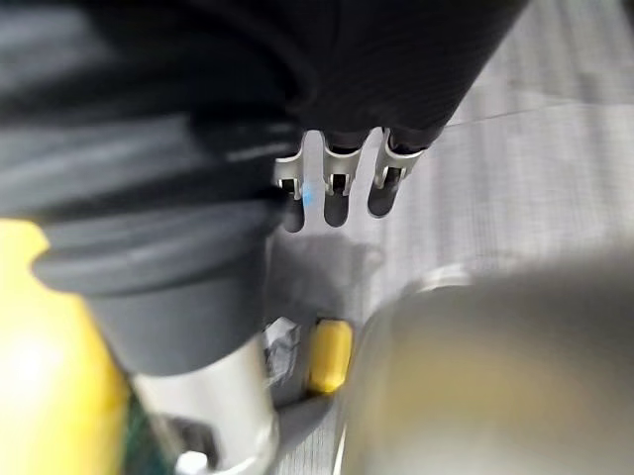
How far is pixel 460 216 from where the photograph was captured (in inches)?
23.94

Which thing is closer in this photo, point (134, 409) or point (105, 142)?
point (105, 142)

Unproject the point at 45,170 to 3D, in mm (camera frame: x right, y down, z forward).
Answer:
(-34, -10, 38)

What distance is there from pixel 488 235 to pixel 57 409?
65.8 cm

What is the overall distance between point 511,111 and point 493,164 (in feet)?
0.411

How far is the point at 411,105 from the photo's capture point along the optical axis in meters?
0.068

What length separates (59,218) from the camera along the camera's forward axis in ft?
0.139

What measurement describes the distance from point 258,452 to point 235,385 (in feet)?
0.119

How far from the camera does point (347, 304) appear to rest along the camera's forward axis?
638mm

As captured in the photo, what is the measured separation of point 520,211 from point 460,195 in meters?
0.111

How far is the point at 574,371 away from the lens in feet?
0.531

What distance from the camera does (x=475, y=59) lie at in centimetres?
5.8

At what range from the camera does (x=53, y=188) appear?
0.129ft

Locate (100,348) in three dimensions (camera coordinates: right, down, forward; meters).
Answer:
(-0.063, 0.030, 0.091)

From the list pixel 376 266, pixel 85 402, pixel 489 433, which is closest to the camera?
pixel 85 402

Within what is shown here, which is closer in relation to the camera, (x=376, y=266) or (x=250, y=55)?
(x=250, y=55)

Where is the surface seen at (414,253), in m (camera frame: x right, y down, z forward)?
(0.219, 0.009, 0.615)

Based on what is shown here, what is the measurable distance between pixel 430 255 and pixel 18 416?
61.7 centimetres

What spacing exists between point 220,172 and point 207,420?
49 millimetres

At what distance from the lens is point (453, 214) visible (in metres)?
0.613

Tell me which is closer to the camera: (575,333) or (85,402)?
(85,402)

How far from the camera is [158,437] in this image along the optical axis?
0.087 meters

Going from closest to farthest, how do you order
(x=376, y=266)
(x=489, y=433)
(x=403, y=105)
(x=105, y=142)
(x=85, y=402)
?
1. (x=105, y=142)
2. (x=403, y=105)
3. (x=85, y=402)
4. (x=489, y=433)
5. (x=376, y=266)
